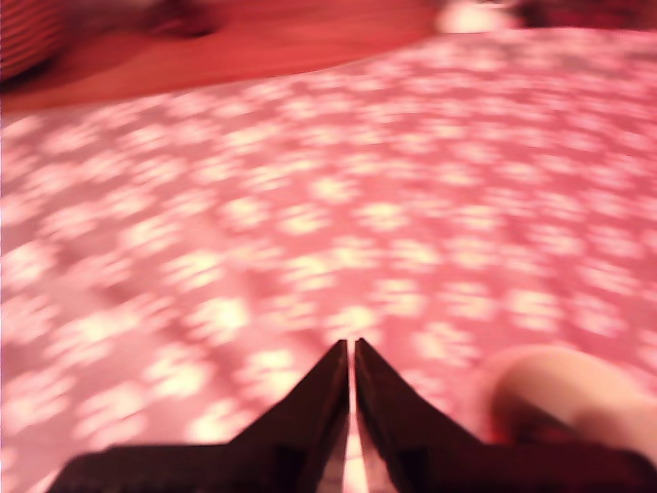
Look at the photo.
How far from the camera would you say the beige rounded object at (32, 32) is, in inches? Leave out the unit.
15.7
